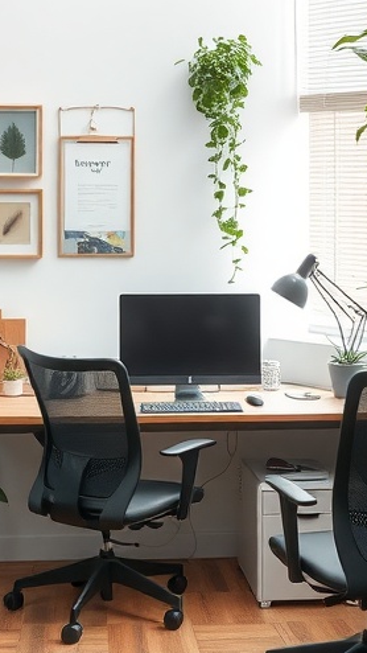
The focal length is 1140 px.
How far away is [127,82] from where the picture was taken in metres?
4.64

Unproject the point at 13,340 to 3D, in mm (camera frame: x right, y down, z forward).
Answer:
(-686, 53, 4669)

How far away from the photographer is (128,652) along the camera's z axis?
3889mm

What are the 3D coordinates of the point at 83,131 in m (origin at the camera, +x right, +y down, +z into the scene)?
(-0.41, -0.80, 4.64)

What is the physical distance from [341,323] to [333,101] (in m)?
0.92

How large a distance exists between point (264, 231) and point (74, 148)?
86 centimetres

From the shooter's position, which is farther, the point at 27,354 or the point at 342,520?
the point at 27,354

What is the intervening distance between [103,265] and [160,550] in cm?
120

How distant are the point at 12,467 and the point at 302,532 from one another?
128 cm

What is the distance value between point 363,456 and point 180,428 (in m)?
1.12

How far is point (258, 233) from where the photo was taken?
475cm

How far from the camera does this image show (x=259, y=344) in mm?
4537

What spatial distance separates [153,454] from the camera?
481cm

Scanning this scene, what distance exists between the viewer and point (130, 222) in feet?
15.3

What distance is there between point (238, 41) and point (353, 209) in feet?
2.72

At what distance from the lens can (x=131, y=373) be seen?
4.54 meters

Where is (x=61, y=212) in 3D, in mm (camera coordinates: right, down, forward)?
(-499, -466, 4657)

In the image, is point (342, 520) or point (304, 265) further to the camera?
point (304, 265)

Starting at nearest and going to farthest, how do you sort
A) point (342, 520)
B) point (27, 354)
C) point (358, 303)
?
point (342, 520) → point (27, 354) → point (358, 303)

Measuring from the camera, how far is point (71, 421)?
3.95 metres

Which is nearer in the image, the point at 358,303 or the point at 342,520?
the point at 342,520

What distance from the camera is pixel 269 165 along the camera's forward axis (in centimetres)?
474

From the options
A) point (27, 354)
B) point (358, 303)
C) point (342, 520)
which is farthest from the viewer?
point (358, 303)
